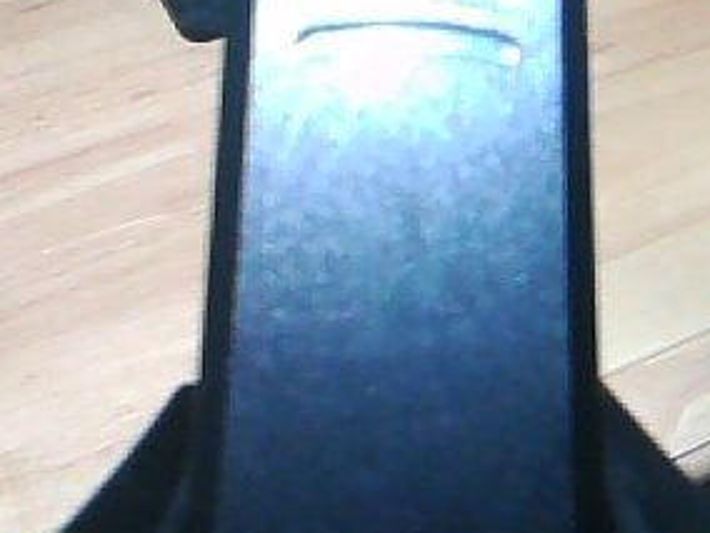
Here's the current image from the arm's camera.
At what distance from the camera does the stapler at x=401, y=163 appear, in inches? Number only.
4
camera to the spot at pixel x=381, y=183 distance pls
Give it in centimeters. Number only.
10
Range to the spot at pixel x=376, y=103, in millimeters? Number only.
104
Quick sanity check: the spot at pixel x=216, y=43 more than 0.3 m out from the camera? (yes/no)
yes
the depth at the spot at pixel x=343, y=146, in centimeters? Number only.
10
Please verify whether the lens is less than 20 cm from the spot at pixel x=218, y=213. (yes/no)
yes
